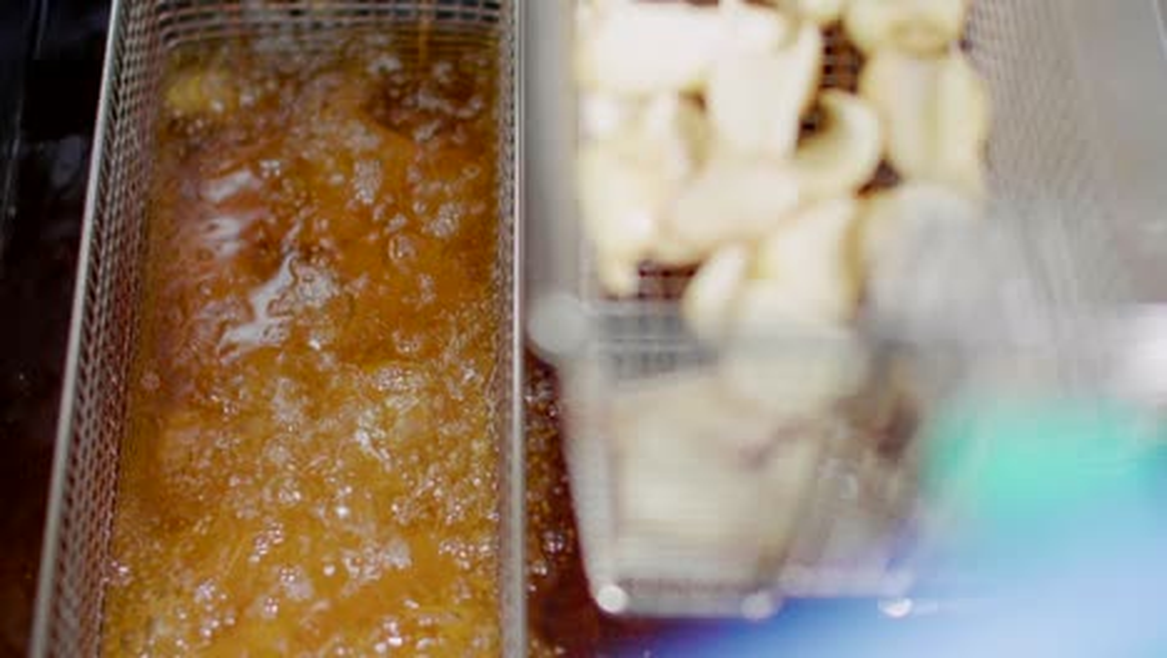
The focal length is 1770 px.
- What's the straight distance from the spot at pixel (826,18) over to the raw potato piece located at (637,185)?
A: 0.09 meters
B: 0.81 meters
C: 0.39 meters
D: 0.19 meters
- A
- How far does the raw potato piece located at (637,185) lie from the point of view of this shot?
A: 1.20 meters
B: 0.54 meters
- B
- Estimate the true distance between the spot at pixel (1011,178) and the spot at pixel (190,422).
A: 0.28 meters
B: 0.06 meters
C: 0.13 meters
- A
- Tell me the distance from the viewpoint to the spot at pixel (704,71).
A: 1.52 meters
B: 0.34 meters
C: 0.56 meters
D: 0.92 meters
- C
